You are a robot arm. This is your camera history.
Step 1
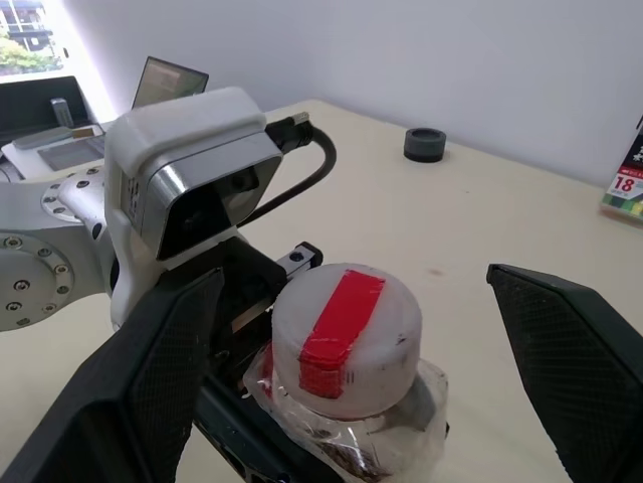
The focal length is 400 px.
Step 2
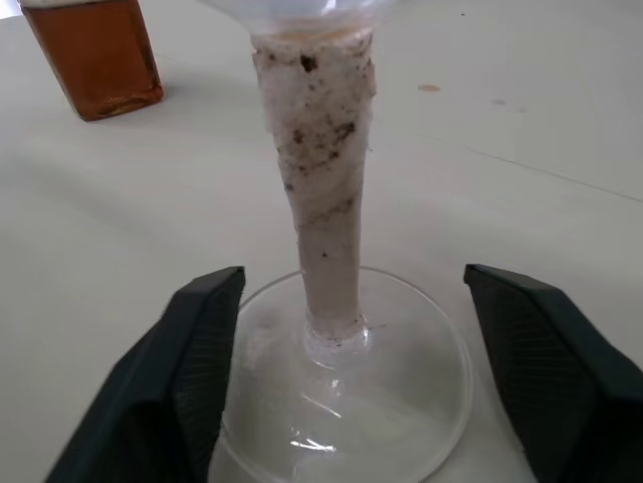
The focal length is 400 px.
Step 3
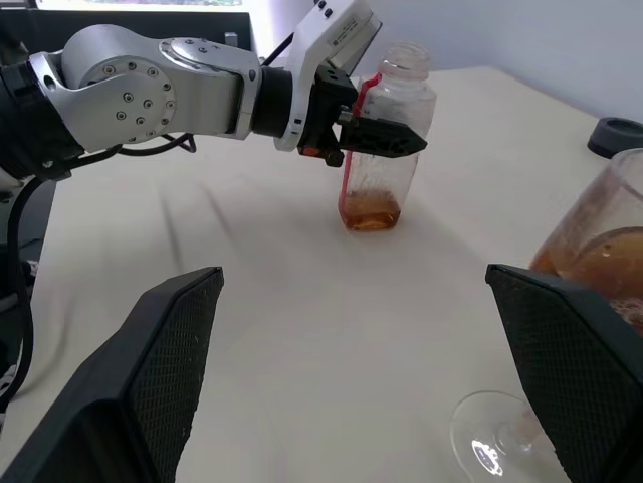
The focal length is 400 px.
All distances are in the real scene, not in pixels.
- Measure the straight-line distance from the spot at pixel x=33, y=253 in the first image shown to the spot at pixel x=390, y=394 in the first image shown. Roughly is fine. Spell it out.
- seven inches
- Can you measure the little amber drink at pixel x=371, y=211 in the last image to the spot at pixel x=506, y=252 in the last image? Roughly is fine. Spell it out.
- five inches
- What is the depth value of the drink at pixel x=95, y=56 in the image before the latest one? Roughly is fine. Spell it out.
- nine inches
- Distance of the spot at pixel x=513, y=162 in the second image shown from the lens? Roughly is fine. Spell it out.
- eight inches
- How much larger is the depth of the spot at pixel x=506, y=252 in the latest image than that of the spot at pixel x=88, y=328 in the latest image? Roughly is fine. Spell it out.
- four inches
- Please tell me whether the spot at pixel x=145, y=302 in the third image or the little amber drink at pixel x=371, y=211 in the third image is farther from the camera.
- the little amber drink at pixel x=371, y=211 in the third image
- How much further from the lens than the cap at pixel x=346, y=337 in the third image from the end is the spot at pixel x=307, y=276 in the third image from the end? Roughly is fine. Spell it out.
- one inch
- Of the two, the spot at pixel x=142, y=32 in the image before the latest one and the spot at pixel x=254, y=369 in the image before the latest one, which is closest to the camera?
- the spot at pixel x=254, y=369 in the image before the latest one
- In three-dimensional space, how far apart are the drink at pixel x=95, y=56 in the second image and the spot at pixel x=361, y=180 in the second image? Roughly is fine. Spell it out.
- nine inches
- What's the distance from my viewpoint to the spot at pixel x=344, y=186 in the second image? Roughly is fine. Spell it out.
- three inches
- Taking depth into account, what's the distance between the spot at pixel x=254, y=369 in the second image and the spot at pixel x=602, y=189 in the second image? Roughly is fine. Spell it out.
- seven inches
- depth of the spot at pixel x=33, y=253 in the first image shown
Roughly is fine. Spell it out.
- seven inches
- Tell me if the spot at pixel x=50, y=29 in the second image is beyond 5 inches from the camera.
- yes
